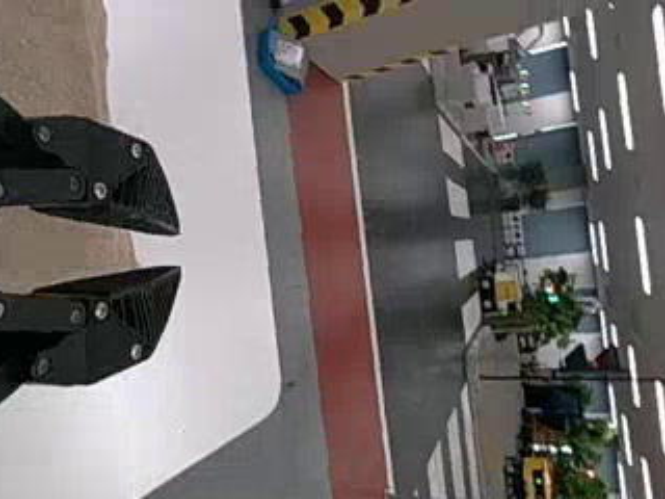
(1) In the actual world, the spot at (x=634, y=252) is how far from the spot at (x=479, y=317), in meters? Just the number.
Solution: 3.06
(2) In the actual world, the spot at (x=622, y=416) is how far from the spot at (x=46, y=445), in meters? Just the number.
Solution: 13.25
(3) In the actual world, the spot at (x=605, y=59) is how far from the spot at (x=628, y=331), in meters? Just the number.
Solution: 5.56
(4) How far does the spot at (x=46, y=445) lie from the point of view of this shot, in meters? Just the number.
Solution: 0.30
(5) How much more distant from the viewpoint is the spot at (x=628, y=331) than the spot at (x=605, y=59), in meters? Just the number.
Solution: 1.29
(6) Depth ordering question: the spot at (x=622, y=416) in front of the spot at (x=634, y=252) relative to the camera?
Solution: No
